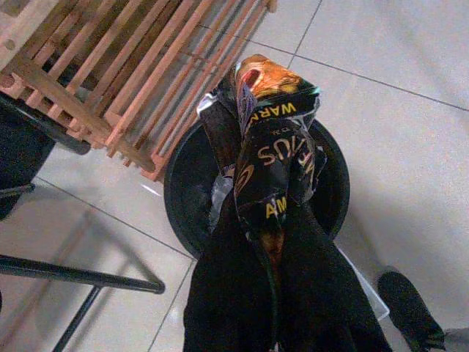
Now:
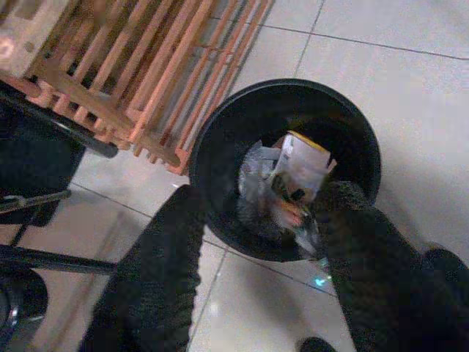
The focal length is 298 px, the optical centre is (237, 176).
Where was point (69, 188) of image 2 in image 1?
[33, 182]
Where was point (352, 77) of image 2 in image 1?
[329, 101]
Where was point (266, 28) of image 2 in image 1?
[252, 43]
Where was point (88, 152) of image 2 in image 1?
[58, 146]
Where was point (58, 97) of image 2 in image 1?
[32, 89]
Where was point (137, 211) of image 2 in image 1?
[105, 213]
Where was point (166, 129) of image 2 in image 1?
[143, 132]
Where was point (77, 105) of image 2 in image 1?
[52, 102]
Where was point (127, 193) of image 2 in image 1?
[96, 194]
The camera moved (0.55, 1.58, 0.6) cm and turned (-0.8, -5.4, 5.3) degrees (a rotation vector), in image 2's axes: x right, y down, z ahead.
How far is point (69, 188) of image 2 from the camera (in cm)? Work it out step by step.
In image 1: (33, 182)
Lens distortion: small
Corrected for the turn = (33, 182) rotated by (0.8, 5.4, -5.3) degrees = (73, 194)
Parallax in y = 194 - 188 = 6 px, too small to triangulate
Estimated depth: about 75.4 cm
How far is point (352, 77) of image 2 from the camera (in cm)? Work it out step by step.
In image 1: (329, 101)
Lens distortion: small
Corrected for the turn = (329, 101) rotated by (0.8, 5.4, -5.3) degrees = (353, 84)
Parallax in y = 84 - 77 = 7 px, too small to triangulate
Estimated depth: about 65.7 cm
